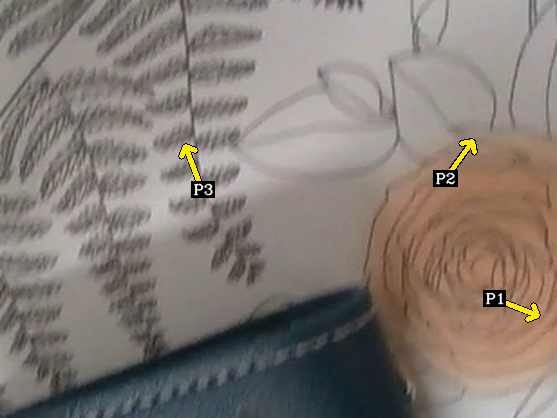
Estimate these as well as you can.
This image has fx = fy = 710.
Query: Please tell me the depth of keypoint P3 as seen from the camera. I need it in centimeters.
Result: Approx. 11.6 centimeters.
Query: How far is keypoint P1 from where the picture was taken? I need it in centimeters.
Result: Approx. 11.2 centimeters.
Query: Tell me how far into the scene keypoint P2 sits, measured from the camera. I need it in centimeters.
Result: Approx. 11.0 centimeters.
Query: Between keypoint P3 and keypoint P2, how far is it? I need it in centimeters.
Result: Approx. 4.5 centimeters.
